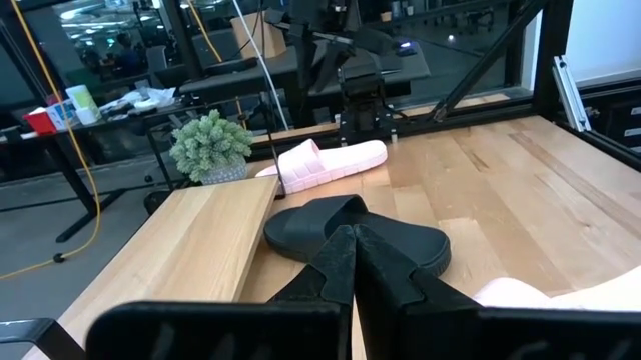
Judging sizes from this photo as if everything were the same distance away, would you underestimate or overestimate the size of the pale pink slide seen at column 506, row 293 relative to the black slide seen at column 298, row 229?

overestimate

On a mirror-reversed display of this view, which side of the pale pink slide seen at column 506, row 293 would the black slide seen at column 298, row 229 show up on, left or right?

right

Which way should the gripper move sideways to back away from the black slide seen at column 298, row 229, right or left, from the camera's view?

right

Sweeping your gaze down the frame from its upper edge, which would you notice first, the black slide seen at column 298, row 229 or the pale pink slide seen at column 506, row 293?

the black slide

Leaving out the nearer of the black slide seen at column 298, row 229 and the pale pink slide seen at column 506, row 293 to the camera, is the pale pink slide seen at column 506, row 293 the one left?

no

